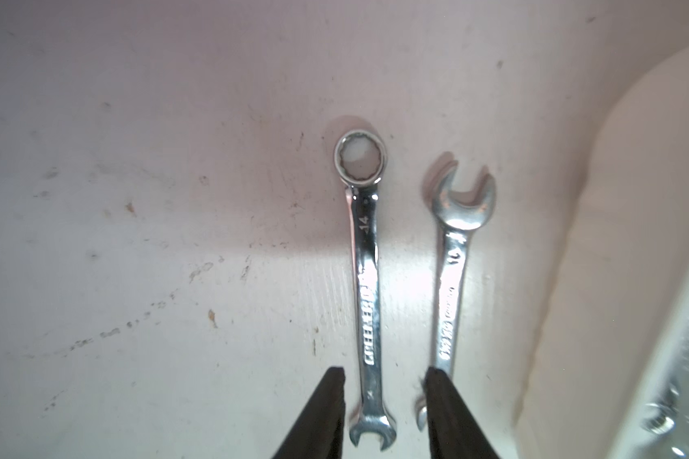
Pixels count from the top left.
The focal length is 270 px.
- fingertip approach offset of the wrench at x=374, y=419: 1.4 inches.
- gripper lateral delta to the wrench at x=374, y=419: Left 0.2 inches.
